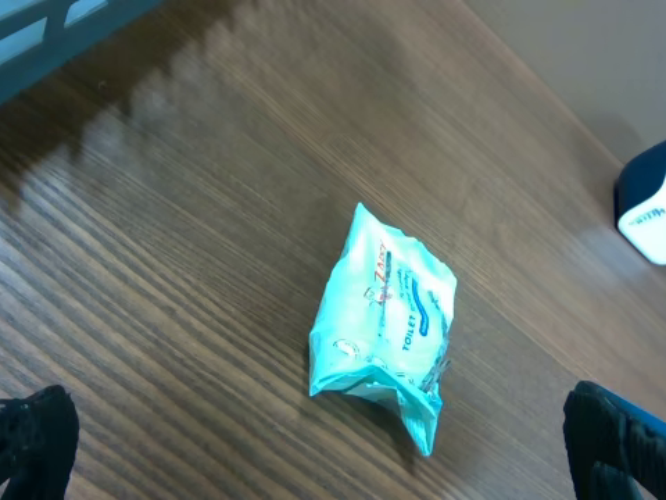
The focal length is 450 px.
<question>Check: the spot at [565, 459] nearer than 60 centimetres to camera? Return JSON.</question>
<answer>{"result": true}</answer>
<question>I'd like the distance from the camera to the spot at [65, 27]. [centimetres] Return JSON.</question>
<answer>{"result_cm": 17.4}</answer>
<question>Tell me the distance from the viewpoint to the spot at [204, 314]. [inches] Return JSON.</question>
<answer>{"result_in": 8.1}</answer>
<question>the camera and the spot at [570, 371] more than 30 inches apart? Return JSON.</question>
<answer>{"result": false}</answer>
